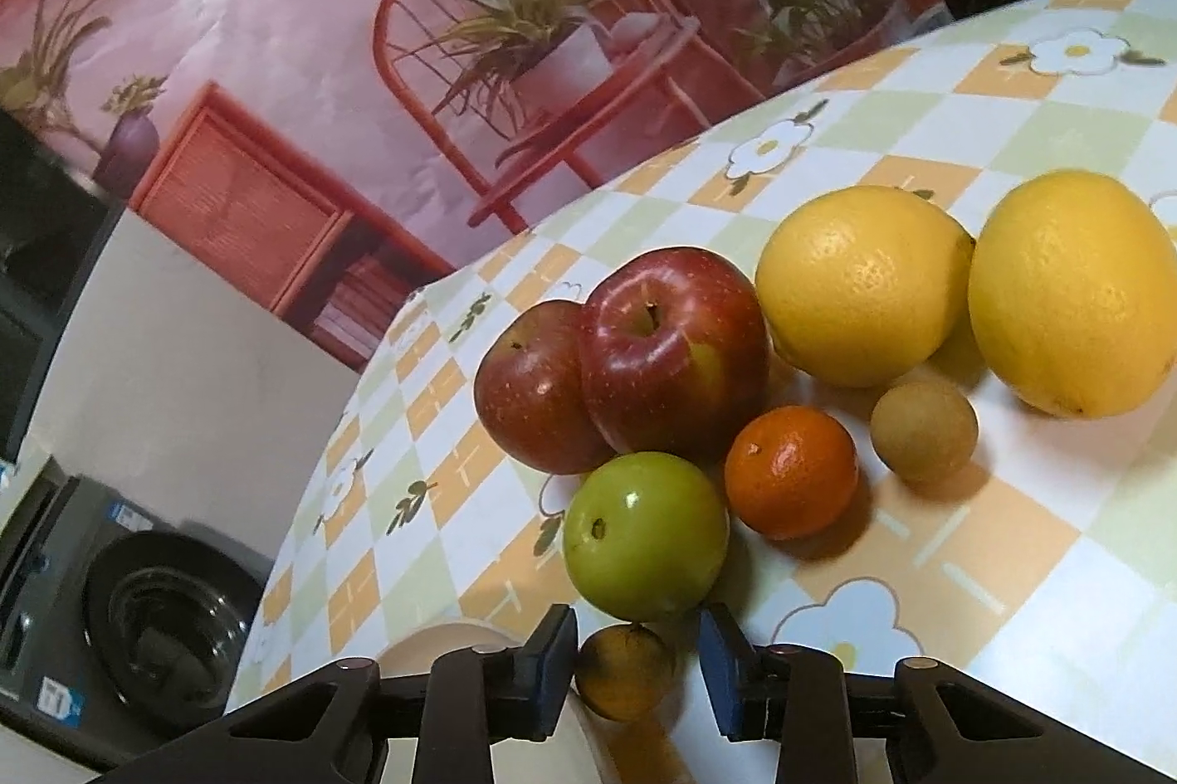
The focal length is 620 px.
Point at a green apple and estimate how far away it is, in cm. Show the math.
Position in the image: (647, 522)
Opposite edges: (646, 452), (646, 621)
Apparent size = 621 - 452 = 169 px
Physical size ~ 4.4 cm
Distance from the camera = focal length * physical size / apparent size = 620 * 4.4 / 169 = 16.1 cm
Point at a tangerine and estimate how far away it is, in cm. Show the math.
Position in the image: (790, 465)
Opposite edges: (725, 483), (857, 461)
Apparent size = sqrt((857 - 725)**2 + (483 - 461)**2) = 134 px
Physical size ~ 3.4 cm
Distance from the camera = focal length * physical size / apparent size = 620 * 3.4 / 134 = 15.7 cm
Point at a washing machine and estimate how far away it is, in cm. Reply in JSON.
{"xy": [126, 619], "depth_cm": 83.3}
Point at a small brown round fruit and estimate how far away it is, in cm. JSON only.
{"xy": [924, 425], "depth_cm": 13.3}
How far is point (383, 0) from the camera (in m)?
0.562
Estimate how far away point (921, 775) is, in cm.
6.4
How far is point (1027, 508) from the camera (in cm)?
12.5
